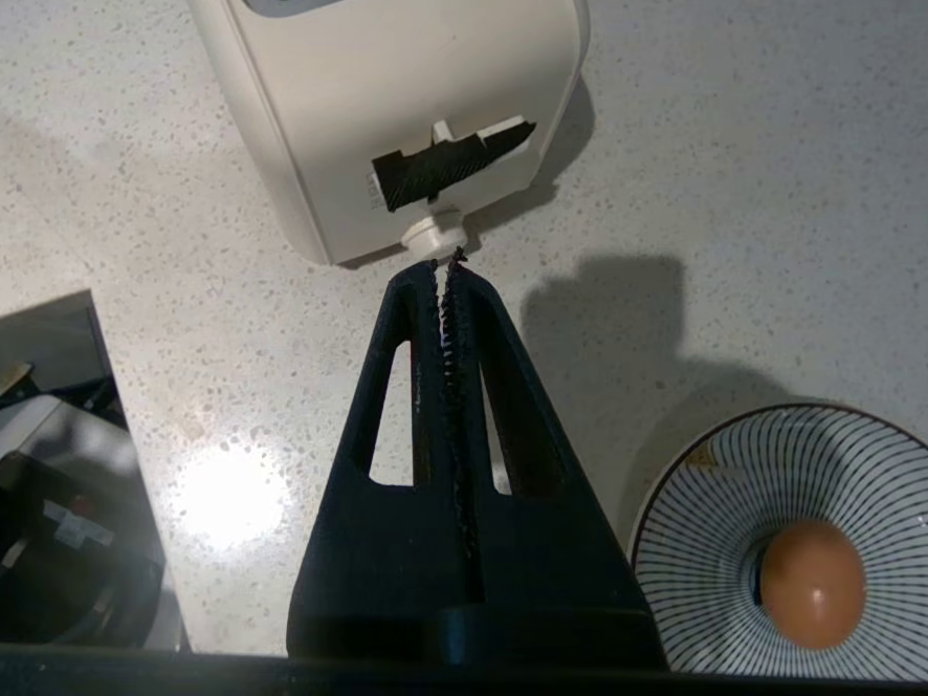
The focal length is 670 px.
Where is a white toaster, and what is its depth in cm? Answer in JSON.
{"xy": [396, 47], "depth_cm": 21.7}
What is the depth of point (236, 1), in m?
0.219
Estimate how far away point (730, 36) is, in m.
0.395
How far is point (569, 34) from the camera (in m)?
0.224
